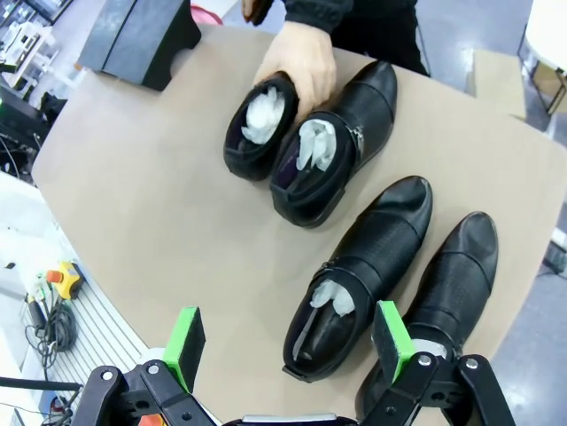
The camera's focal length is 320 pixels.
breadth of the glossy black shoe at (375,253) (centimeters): 7
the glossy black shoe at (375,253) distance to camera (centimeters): 33
